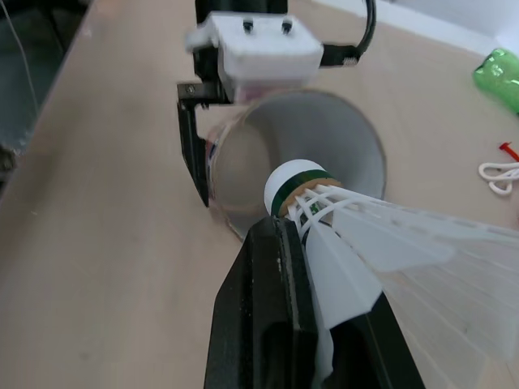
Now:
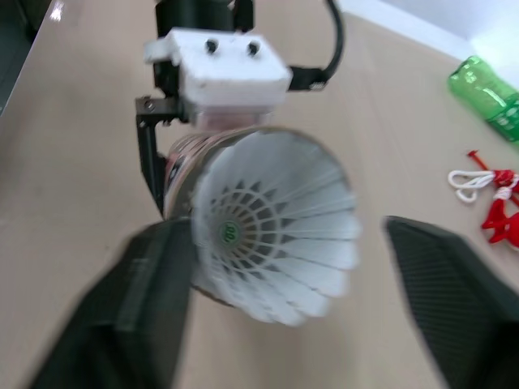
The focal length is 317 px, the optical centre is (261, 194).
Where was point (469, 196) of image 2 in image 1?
[504, 188]
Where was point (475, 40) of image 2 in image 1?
[499, 36]
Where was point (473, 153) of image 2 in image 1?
[506, 145]
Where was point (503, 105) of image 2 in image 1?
out of view
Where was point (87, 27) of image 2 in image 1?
[120, 40]
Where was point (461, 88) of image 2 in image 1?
[487, 82]
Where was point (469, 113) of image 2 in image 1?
[498, 107]
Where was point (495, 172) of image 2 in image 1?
out of view
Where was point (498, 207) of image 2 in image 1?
out of view
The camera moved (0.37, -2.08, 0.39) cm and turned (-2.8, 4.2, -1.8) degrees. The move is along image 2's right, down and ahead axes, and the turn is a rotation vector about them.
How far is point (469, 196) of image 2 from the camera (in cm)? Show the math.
In image 1: (504, 188)
Lens distortion: small
Corrected for the turn = (504, 188) rotated by (2.8, -4.2, 1.8) degrees = (470, 180)
Parallax in y = 180 - 196 = -16 px
Pixels from centre = 180 - 194 = -14 px
Depth = (focal length * move down - pixels from centre * move ahead) / parallax = (317 * (-2.08) - (-14) * 0.39) / (-16) = (-659.36 - (-5.46)) / (-16) = -653.9 / (-16) = 40.9 cm
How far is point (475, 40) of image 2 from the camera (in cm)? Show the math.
In image 1: (499, 36)
Lens distortion: small
Corrected for the turn = (499, 36) rotated by (2.8, -4.2, 1.8) degrees = (475, 32)
Parallax in y = 32 - 40 = -8 px, too small to triangulate
Estimated depth ≈ 74.7 cm
